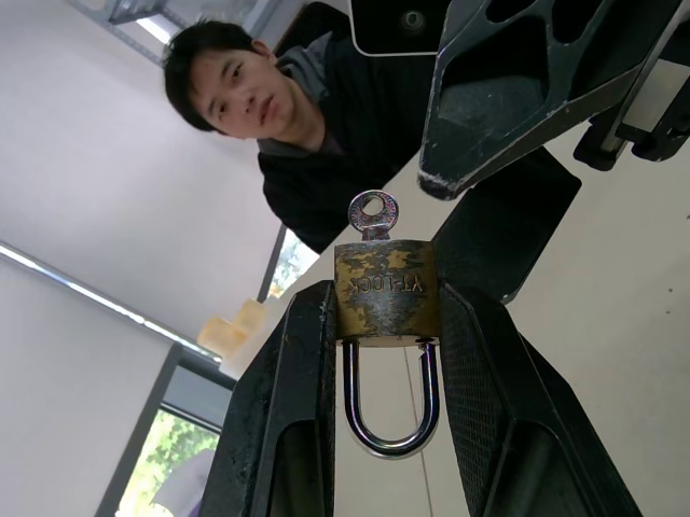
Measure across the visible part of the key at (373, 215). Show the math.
Real span ≈ 1.3 cm
Endpoints: (348, 215), (398, 215)
Apparent span = 398 - 348 = 50 px
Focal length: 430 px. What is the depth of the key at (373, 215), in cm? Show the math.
Distance from the camera = focal length × real span / apparent span = 430 × 1.3 / 50 = 11.2 cm
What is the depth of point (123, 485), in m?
0.65
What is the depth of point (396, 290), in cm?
9.4
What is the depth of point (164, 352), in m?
0.90
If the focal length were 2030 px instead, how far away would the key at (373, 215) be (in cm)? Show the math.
Distance from the camera = focal length × real span / apparent span = 2030 × 1.3 / 50 = 52.8 cm
